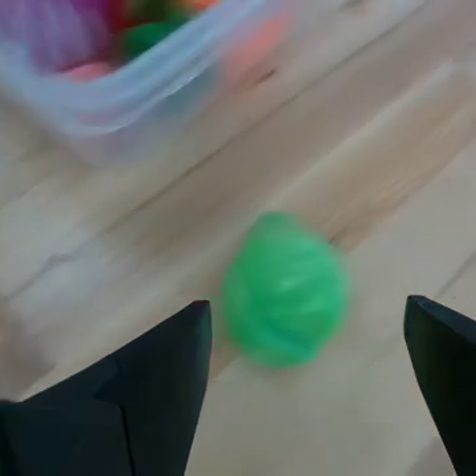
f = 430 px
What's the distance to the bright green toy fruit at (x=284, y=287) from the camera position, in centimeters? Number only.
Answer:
15.1
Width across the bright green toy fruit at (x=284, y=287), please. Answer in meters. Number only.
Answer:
0.047
